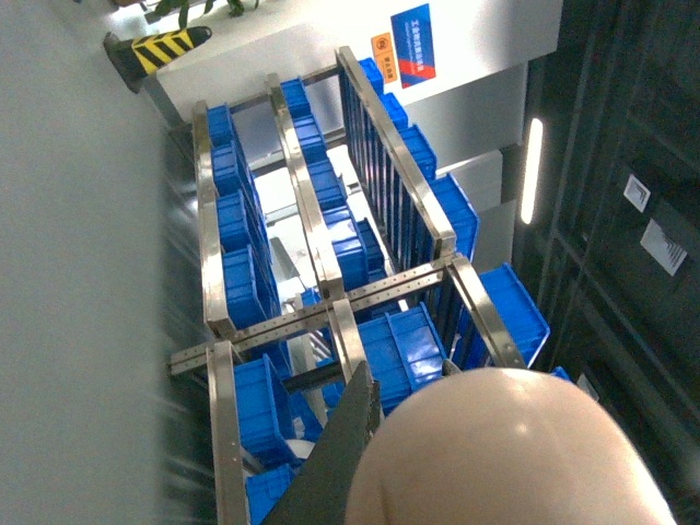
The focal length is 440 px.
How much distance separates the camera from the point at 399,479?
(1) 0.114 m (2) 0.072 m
(2)

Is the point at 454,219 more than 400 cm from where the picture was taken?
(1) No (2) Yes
(1)

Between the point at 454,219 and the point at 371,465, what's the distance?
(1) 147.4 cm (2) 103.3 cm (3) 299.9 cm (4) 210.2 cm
(4)

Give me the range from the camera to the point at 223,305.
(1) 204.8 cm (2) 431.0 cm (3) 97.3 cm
(1)

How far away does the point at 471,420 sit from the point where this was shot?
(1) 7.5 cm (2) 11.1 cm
(1)

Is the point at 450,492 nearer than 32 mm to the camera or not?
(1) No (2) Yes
(1)

